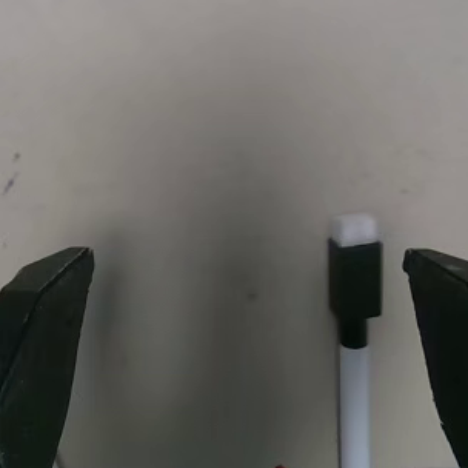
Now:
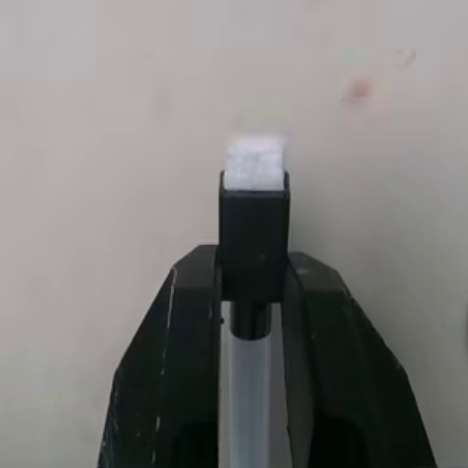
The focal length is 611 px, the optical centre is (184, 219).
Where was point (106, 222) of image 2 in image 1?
[299, 81]
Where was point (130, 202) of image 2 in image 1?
[324, 64]
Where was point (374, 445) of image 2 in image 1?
on the gripper
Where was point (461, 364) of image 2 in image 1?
out of view
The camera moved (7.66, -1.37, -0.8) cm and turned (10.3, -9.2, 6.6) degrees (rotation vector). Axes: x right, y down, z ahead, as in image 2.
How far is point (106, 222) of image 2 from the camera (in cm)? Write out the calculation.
In image 1: (299, 81)
Lens distortion: small
Corrected for the turn = (299, 81) rotated by (-10.3, 9.2, -6.6) degrees = (389, 172)
Parallax in x = 389 - 106 = 283 px
Pixels from centre = 389 - 184 = 205 px
Depth = (focal length * move right - pixels from centre * move ahead) / parallax = (611 * 7.66 - 205 * (-0.8)) / 283 = (4680.26 - (-164)) / 283 = 4844.26 / 283 = 17.1 cm
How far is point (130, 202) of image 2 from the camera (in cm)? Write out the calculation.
In image 1: (324, 64)
Lens distortion: small
Corrected for the turn = (324, 64) rotated by (-10.3, 9.2, -6.6) degrees = (413, 151)
Parallax in x = 413 - 130 = 283 px
Pixels from centre = 413 - 184 = 229 px
Depth = (focal length * move right - pixels from centre * move ahead) / parallax = (611 * 7.66 - 229 * (-0.8)) / 283 = (4680.26 - (-183.2)) / 283 = 4863.46 / 283 = 17.2 cm
